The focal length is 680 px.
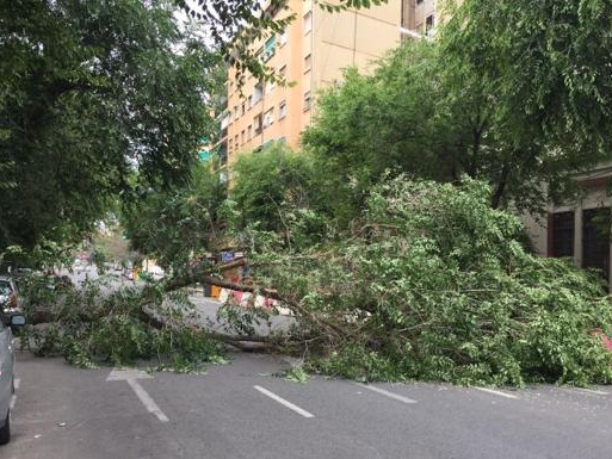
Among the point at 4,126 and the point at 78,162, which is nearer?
the point at 4,126

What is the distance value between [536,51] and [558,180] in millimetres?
7166

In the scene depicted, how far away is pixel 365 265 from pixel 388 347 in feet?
4.68

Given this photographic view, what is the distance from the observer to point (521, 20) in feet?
44.0

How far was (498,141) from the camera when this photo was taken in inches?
734

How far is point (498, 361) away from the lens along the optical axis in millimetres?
10724

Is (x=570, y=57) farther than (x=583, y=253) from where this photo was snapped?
No

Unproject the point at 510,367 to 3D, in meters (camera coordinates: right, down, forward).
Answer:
(3.12, 2.12, 10.53)

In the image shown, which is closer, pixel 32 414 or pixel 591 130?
pixel 32 414

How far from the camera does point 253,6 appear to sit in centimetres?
659

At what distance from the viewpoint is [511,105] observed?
14.2 m

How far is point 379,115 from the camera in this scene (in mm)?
19871

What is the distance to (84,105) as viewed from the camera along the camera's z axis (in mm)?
13814

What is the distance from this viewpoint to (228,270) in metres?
13.2

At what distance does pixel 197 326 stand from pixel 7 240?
8.36 m

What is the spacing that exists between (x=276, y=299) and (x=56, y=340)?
4.13m

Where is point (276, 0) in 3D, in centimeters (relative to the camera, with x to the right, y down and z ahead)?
(-27, -209, 621)

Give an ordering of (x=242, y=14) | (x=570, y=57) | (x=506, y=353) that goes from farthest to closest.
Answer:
(x=570, y=57), (x=506, y=353), (x=242, y=14)

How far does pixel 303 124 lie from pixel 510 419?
38777mm

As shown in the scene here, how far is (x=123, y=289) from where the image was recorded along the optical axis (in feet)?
41.6

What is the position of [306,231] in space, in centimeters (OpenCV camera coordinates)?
(0, 5, 1377)

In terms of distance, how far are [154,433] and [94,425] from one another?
829 mm

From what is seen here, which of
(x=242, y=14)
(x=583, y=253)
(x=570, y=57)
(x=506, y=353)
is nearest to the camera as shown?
(x=242, y=14)
